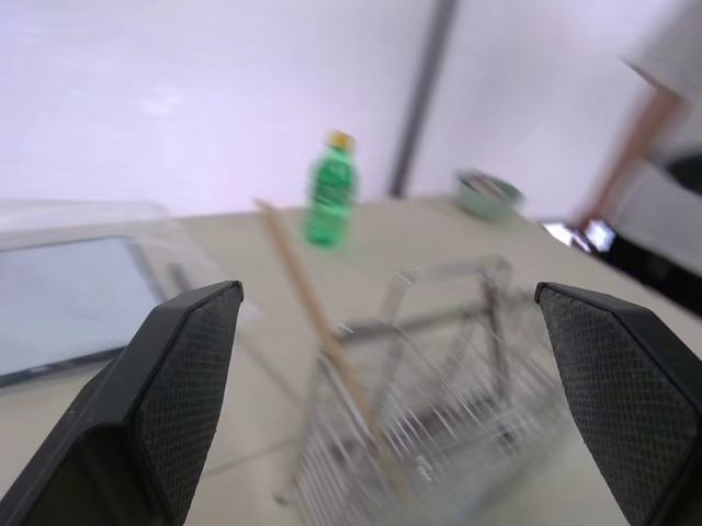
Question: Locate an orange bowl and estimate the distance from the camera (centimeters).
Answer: Can't see any orange bowl

Question: How far off is the pale green bowl at x=490, y=194 from the surface at x=553, y=274, in centimeters?
Answer: Around 19.8 centimetres

